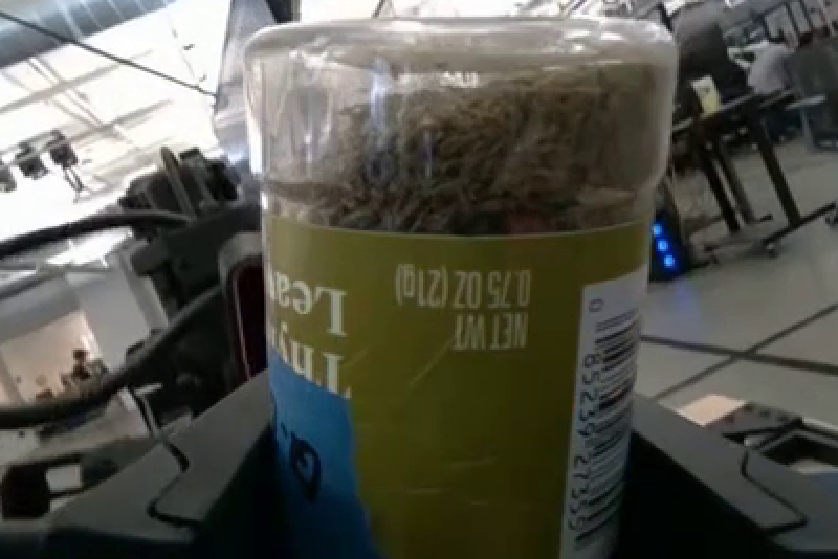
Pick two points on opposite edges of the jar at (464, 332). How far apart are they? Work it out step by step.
Real size ~ 3.8 cm
Opposite edges: (269, 332), (637, 332)
Size in pixels = 637 - 269 = 368 px
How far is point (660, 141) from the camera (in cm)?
6.5
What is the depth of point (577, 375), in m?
0.065
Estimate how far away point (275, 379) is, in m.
0.076
